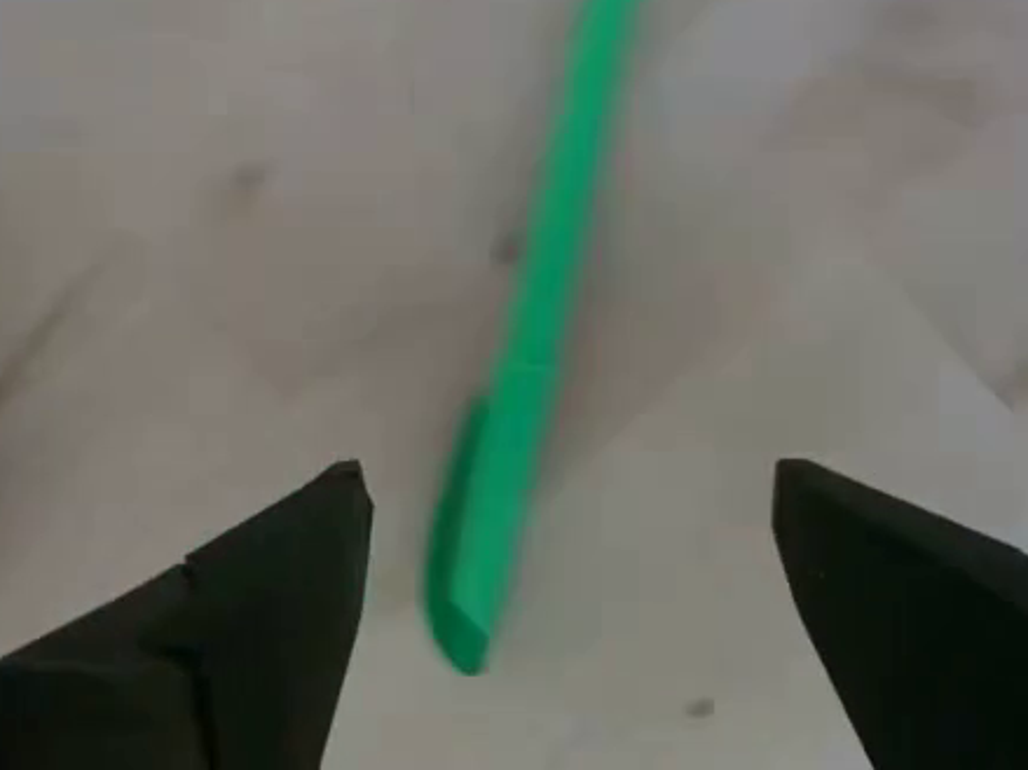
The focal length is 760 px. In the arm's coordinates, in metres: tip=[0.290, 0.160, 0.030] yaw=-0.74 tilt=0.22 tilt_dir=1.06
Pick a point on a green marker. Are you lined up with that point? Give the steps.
Green marker: at (537, 352)
Spot straight below the gripper: (557, 420)
Gap right in the image ≈ -0.004 m
Gap up in the image ≈ 0.014 m
Image right, in the arm's axes = (cos(yaw), sin(yaw)) = (cos(-0.74), sin(-0.74)) = (0.738, -0.674)
Image up, in the arm's axes = (-sin(yaw), cos(yaw)) = (0.674, 0.738)
Move = gap right × image right + gap up × image up = -0.004 × (0.738, -0.674) + 0.014 × (0.674, 0.738) = (0.006, 0.013) m
Target = tip + move = (0.290, 0.160) + (0.006, 0.013) = (0.296, 0.173) m
Length of the move = √(0.006² + 0.013²) = 0.014 m
Lined up (within 0.02 m)? 0.014 < 0.02, so yes
